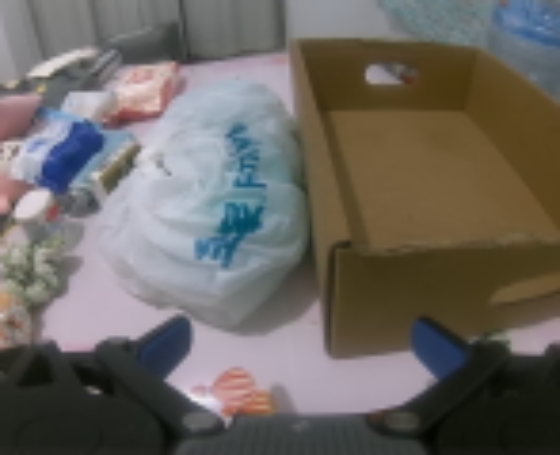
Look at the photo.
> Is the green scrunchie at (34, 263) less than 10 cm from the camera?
no
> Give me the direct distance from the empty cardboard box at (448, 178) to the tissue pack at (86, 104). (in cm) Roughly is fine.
53 cm
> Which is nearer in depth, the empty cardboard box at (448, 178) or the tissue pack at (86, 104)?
the empty cardboard box
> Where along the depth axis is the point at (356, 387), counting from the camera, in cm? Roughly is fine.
21 cm
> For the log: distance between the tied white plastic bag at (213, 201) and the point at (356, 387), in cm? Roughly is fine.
16 cm
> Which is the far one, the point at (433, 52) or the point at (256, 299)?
the point at (433, 52)
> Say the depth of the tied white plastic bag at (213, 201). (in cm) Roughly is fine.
21 cm
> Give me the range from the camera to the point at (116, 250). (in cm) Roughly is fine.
24 cm
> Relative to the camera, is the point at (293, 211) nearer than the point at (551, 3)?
yes
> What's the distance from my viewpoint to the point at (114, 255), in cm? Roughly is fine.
24 cm
